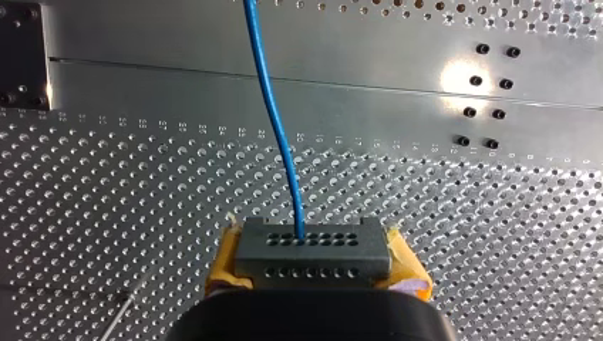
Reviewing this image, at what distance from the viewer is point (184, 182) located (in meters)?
0.45

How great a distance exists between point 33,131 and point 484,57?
1.486 ft

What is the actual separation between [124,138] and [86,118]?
0.04 meters

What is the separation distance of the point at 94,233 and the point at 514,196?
1.494 ft

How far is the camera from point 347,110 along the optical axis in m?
0.43

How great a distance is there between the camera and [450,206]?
0.46 metres

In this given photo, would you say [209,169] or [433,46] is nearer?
[433,46]

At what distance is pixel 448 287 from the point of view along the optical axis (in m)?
0.49

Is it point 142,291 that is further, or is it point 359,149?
point 142,291

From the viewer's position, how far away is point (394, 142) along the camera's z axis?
1.447 ft

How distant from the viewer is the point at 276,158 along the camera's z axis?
0.45m

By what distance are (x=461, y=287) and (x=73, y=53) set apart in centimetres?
47.8

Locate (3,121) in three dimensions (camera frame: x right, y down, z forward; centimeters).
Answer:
(-30.2, -6.2, 43.2)

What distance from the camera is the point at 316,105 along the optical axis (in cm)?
42.8

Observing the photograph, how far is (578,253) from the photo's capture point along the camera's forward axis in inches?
18.98

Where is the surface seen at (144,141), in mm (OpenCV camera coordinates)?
(-163, -42, 439)

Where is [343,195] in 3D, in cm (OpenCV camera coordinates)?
(4.3, 1.4, 45.8)

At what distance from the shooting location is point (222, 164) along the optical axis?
17.57 inches

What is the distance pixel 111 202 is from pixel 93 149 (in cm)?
5.9

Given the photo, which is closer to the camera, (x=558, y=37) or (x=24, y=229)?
(x=558, y=37)

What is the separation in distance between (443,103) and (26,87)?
409 mm
